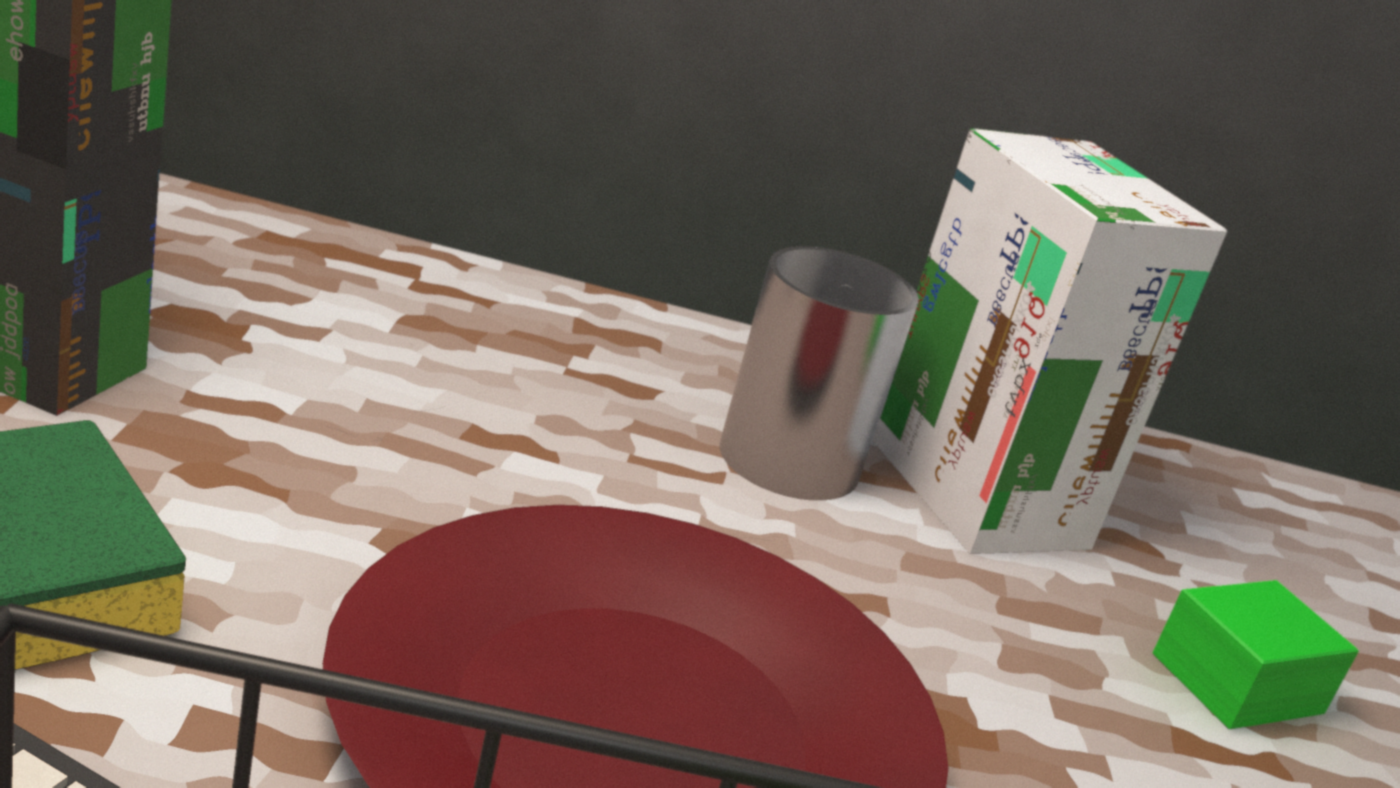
camera range to the block at (1254, 653) - 56 cm
closer to camera (the mug at (816, 372) vs point (767, 200)) - The mug at (816, 372)
camera-nearest of the box at (1040, 339) and point (103, 491) - Point (103, 491)
estimated depth of point (1351, 688) - 62 cm
depth difference (point (997, 393) farther than point (51, 432)) - 12 cm
